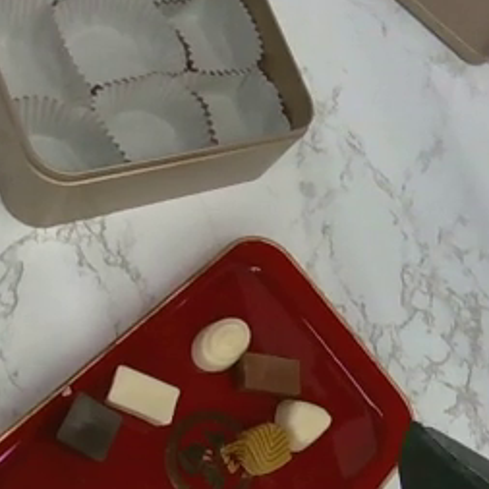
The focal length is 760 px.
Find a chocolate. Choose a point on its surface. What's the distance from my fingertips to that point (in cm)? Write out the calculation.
Where the fingertips would meet: at (180, 451), depth ≈ 14.9 cm
Chocolate: at (143, 393), depth ≈ 40.2 cm
Forward = object depth - fingertip depth = 40.2 - 14.9 = 25.3 cm
Right of the fingertips ≈ -2.2 cm
Down from the fingertips ≈ 0.1 cm
Total distance = √(forward² + right² + down²) = √(25.3² + (-2.2)² + 0.1²) = 25.4 cm
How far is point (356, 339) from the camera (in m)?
0.466
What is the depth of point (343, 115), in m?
0.541
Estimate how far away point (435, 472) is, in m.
0.131
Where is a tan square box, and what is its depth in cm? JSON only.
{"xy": [122, 188], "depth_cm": 41.2}
